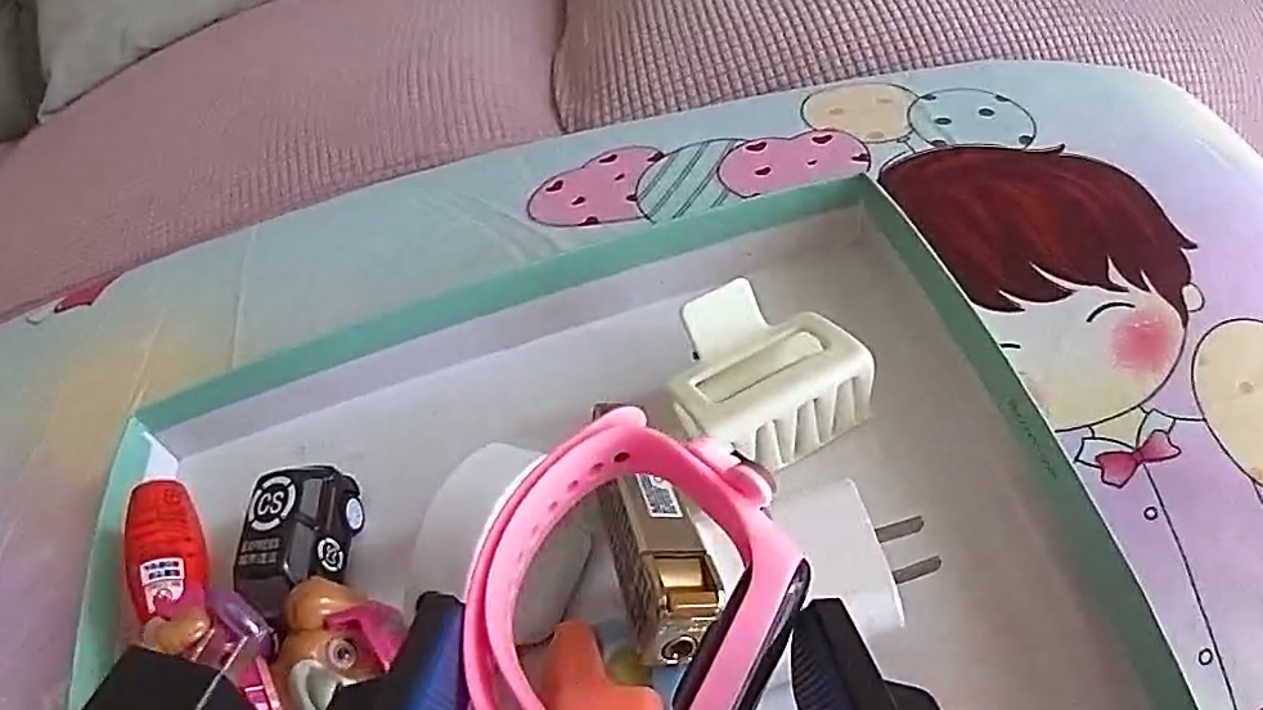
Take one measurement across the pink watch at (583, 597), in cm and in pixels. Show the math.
Physical size ≈ 4.9 cm
Edges: (478, 545), (763, 688)
Apparent size = √((763 − 478)² + (688 − 545)²) = 319 px
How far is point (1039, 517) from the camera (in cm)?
18.8
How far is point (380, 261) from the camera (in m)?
0.34
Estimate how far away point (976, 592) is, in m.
0.19
